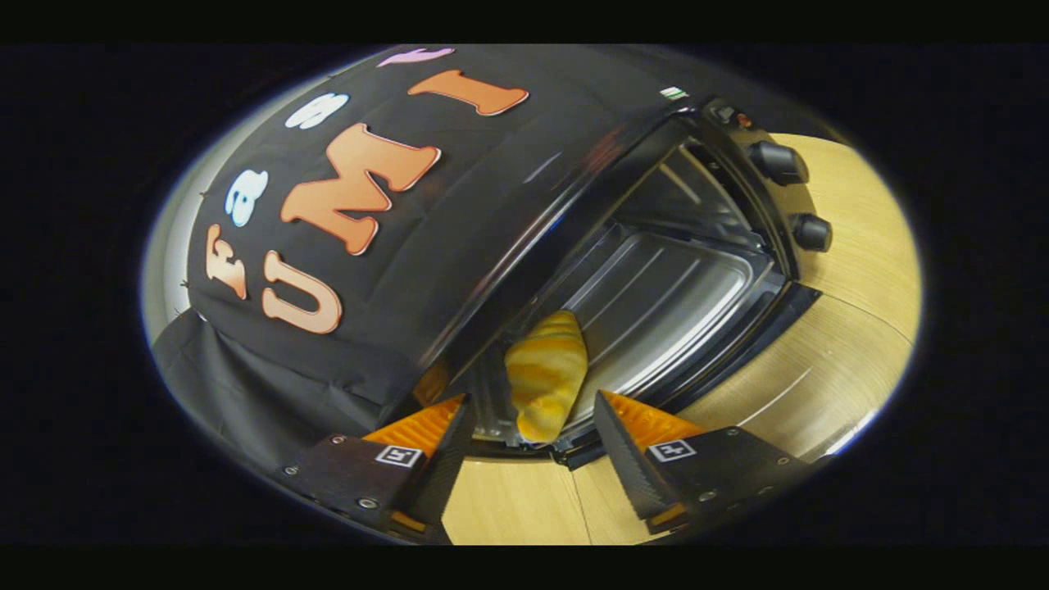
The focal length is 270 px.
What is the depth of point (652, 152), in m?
0.090
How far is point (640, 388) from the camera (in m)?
0.167
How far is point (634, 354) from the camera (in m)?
0.181
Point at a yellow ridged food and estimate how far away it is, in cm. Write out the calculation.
Position in the image: (544, 359)
Edge pixels: (511, 384), (586, 370)
Apparent span = √((586 - 511)² + (384 - 370)²) = 76 px
True span ≈ 6.3 cm
Distance = focal length · true span / apparent span = 270 · 6.3 / 76 = 22.4 cm
